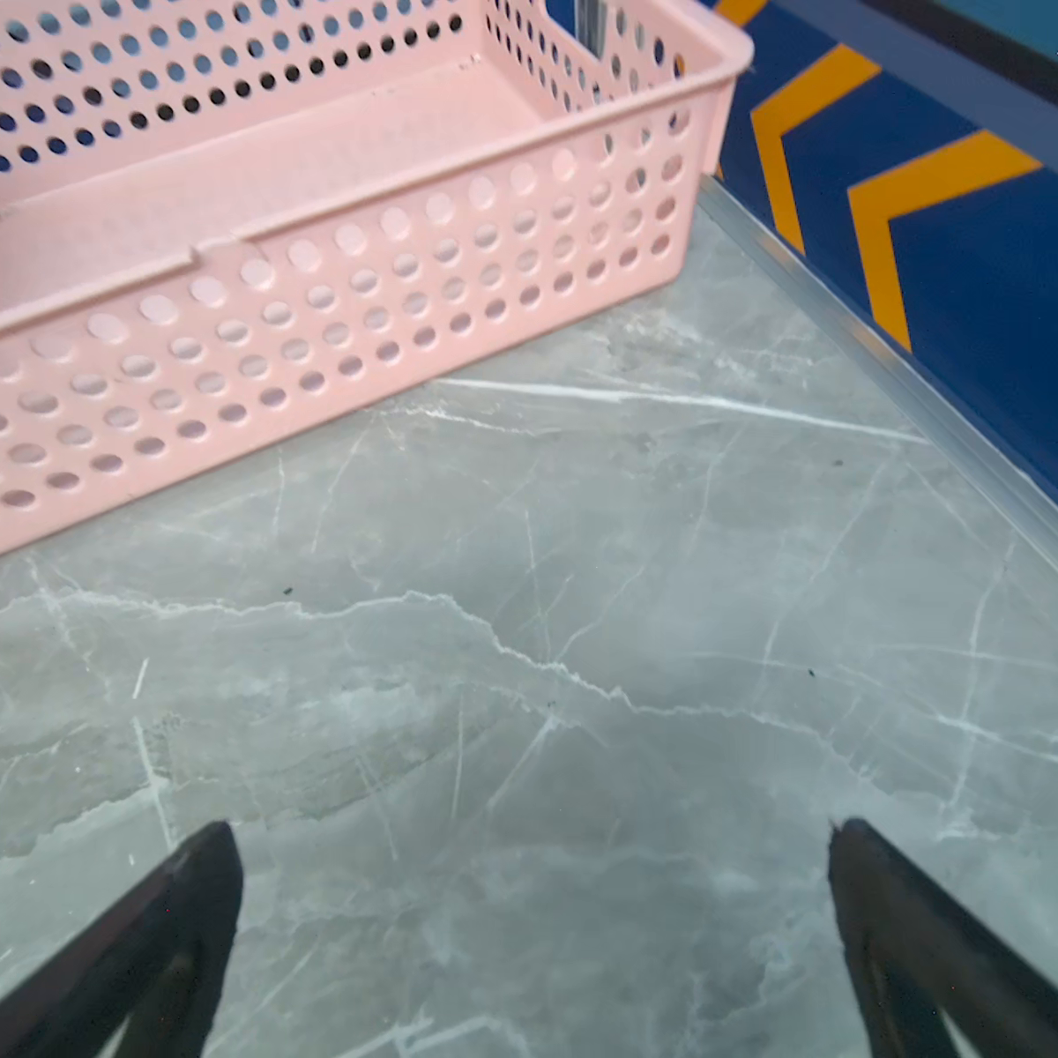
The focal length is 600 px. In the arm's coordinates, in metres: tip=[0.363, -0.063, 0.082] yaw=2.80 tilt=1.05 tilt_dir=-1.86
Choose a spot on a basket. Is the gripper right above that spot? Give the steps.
Basket: at (174, 226)
Going straight down, the gripper lands at: (550, 882)
Error right in the picture ≈ -0.190 m
Error up in the picture ≈ 0.281 m
Picture right, in the arm's axes = (cos(yaw), sin(yaw)) = (cos(2.80), sin(2.80)) = (-0.942, 0.335)
Picture up, in the arm's axes = (-sin(yaw), cos(yaw)) = (-0.335, -0.942)
Move = error right × picture right + error up × picture up = -0.190 × (-0.942, 0.335) + 0.281 × (-0.335, -0.942) = (0.085, -0.328) m
New position = tip + move = (0.363, -0.063) + (0.085, -0.328) = (0.448, -0.391) m
Length of the move = √(0.085² + (-0.328)²) = 0.339 m
Lined up (within 0.02 m)? 0.339 ≥ 0.02, so no
